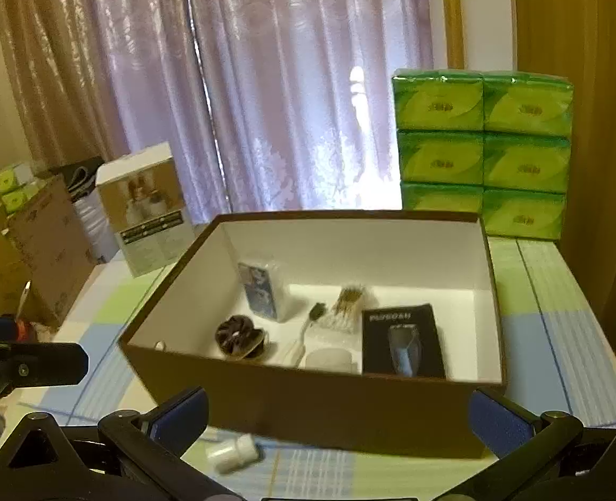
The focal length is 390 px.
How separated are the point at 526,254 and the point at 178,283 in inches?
19.27

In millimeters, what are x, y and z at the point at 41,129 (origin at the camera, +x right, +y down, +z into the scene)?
(-1315, -627, 1585)

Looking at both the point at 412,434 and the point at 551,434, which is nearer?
the point at 551,434

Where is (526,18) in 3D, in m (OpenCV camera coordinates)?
(0.329, -0.378, 0.482)

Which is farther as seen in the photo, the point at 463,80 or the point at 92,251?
the point at 92,251

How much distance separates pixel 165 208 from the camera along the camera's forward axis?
24.73 inches

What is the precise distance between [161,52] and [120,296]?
1133mm

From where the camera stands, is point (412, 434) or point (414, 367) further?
point (414, 367)

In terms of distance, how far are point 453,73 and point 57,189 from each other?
4.377 ft

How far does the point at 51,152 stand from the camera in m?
1.662

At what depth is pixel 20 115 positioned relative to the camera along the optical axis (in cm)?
149.3

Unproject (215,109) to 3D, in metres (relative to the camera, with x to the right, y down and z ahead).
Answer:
(-0.360, -0.547, 1.449)

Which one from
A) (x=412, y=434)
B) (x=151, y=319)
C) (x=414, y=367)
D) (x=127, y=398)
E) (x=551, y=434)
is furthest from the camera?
(x=127, y=398)

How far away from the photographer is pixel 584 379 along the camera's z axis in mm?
341

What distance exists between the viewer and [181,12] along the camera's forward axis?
1234 millimetres

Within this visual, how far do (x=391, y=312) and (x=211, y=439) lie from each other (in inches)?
9.38

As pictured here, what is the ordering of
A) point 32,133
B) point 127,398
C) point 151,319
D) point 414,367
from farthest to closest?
1. point 32,133
2. point 127,398
3. point 151,319
4. point 414,367

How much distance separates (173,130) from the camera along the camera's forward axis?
59.44 inches

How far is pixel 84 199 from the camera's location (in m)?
1.401

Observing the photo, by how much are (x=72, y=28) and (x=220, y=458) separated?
173.7 cm

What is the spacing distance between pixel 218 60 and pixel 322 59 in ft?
1.272

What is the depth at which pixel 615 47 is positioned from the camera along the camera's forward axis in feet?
1.519

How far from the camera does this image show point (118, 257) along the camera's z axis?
736mm
